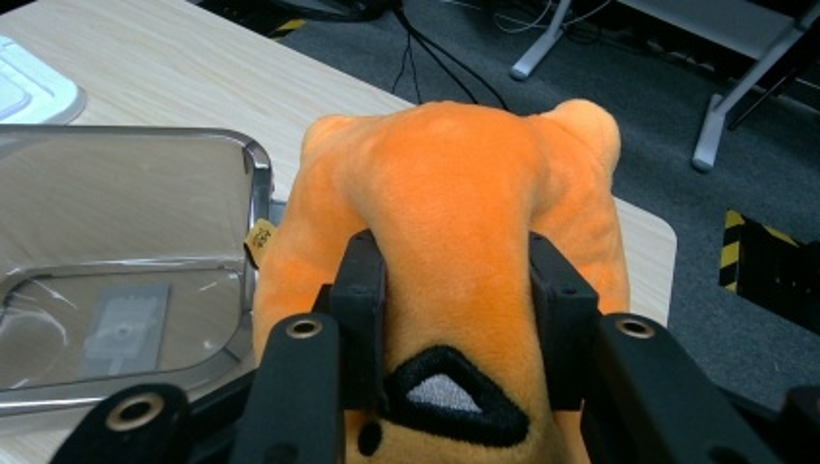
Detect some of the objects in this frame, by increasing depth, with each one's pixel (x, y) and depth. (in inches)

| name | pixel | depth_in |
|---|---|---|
| clear plastic container | [124, 263] | 13.5 |
| white plastic lid | [31, 91] | 16.6 |

